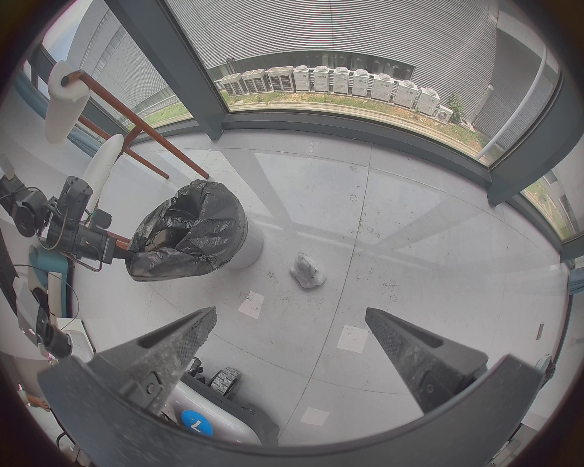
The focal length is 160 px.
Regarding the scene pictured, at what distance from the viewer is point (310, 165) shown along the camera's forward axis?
0.603 metres

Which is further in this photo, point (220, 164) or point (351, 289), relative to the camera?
point (220, 164)

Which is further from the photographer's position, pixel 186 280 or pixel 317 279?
pixel 186 280

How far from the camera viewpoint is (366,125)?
0.546 m

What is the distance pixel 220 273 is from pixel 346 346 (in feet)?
1.670

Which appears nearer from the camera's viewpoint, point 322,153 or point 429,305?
point 429,305

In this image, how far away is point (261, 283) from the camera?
1.718 feet

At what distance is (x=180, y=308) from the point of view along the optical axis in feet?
1.812

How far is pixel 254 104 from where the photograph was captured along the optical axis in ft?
2.164

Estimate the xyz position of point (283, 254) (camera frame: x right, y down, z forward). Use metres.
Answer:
(-0.028, 0.066, 0.535)

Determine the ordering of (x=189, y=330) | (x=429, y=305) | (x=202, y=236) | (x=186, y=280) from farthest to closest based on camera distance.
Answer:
(x=186, y=280)
(x=429, y=305)
(x=202, y=236)
(x=189, y=330)

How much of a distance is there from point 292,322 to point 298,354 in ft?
0.379

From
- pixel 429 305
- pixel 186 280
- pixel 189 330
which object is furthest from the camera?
pixel 186 280

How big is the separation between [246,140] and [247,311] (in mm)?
769

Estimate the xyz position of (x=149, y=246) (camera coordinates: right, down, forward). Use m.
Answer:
(-0.353, 0.030, 0.310)

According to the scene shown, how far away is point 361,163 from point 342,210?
0.222 meters

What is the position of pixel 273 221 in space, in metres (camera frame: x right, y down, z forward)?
(-0.067, -0.048, 0.572)

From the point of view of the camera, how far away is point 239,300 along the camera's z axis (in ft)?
1.707

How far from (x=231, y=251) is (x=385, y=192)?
55.1cm

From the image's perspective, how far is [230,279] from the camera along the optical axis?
0.545 meters

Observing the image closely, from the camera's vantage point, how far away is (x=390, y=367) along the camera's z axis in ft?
1.220

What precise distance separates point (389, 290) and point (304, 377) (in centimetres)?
40.3

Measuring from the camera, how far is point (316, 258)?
0.512m
